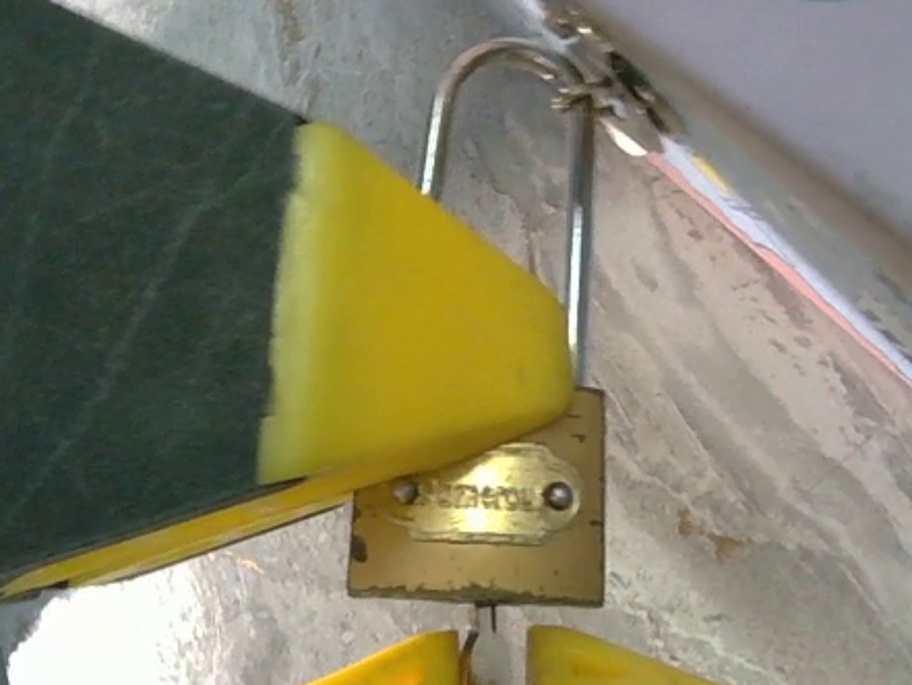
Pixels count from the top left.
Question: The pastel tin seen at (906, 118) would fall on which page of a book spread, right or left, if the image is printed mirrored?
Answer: Left.

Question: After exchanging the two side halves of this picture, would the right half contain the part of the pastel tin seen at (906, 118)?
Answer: No.

